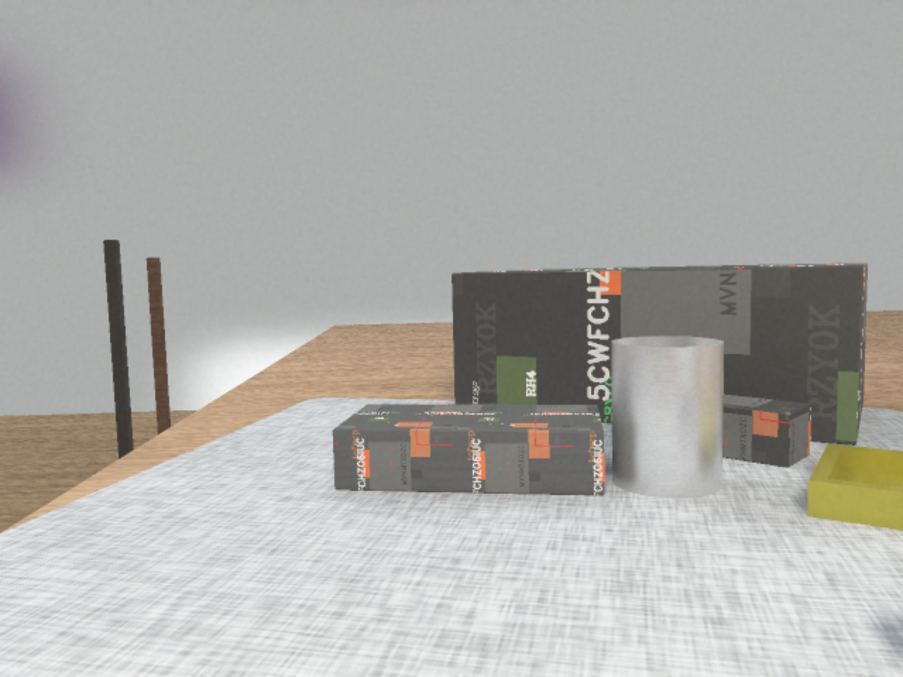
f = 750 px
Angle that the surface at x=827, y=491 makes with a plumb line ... 1 degree
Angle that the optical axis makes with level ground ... 6 degrees
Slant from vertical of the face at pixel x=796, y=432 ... 0 degrees
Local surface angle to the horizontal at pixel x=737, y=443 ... 90 degrees
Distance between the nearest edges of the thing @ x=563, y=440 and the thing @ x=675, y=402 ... 0.5 centimetres
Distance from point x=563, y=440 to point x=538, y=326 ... 16.3 centimetres
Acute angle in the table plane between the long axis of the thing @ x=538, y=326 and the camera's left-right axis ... 30 degrees
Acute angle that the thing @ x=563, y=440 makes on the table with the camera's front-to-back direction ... 81 degrees
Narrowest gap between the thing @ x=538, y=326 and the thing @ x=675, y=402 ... 8.0 centimetres
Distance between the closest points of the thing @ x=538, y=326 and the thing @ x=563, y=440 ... 8.2 centimetres
